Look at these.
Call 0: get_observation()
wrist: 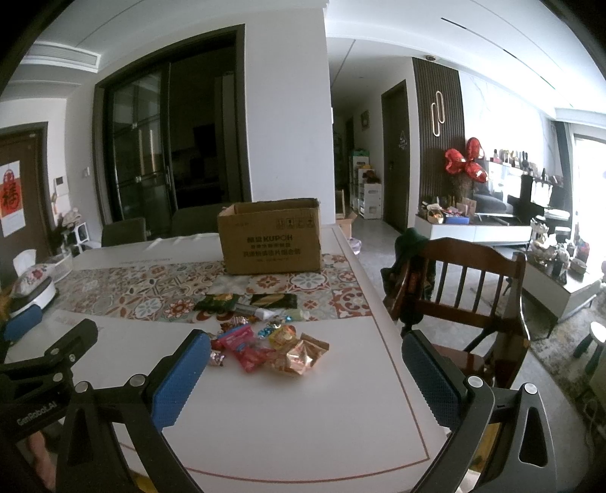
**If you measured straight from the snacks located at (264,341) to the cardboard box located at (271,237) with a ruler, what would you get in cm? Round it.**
around 24 centimetres

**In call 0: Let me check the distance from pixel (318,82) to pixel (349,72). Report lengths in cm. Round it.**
around 198 centimetres

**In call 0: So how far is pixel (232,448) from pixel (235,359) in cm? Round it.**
around 14 centimetres

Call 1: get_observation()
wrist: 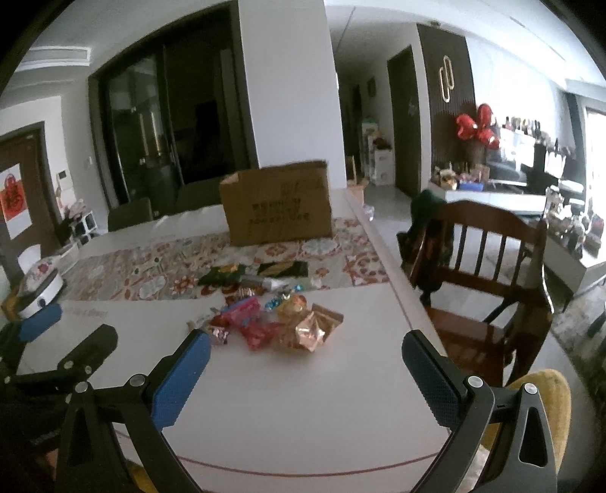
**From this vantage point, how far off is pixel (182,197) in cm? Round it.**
around 92 centimetres

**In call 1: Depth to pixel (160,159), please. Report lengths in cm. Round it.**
around 152 centimetres

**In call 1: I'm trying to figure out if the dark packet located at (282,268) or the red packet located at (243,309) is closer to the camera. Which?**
the red packet

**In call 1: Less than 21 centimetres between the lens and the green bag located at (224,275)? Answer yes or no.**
no

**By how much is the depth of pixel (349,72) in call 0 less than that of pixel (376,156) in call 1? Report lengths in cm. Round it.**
75 centimetres

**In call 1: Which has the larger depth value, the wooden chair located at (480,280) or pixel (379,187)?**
pixel (379,187)

